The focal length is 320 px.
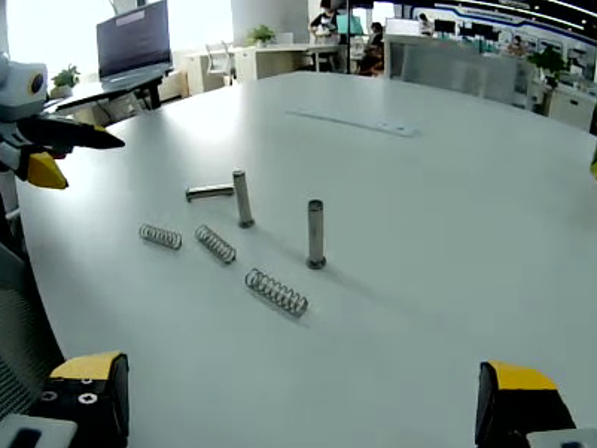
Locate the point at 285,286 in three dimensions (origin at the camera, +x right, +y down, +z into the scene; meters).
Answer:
(-0.010, 0.047, 0.233)

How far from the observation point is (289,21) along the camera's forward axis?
4.973 m

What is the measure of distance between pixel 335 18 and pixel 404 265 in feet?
14.417

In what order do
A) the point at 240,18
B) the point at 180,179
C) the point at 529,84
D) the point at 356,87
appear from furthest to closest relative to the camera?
1. the point at 240,18
2. the point at 529,84
3. the point at 356,87
4. the point at 180,179

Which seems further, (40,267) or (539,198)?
(539,198)

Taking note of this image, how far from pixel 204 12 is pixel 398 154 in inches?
192.35

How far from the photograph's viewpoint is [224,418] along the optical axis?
155mm

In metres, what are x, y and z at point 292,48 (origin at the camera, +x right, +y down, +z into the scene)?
(-0.067, -2.075, 3.320)

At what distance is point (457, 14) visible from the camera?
4.609 m

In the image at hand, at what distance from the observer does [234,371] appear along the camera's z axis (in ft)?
0.600

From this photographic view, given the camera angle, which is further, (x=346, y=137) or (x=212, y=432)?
(x=346, y=137)

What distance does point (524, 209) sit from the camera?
32.0 cm

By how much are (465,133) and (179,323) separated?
0.597 meters

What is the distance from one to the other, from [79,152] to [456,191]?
74.0 cm

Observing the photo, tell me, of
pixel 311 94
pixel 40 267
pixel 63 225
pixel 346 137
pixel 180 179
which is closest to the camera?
pixel 40 267

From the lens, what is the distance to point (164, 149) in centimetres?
52.8

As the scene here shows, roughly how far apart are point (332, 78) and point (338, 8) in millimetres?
3135

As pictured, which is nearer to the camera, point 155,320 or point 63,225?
point 155,320

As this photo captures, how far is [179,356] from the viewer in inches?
7.51

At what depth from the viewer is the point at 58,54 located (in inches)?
105.61

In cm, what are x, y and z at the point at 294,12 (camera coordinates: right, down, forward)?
(-7.7, -396.0, 496.0)

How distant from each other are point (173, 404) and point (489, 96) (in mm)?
1185

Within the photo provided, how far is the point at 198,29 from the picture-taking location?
3.932 meters
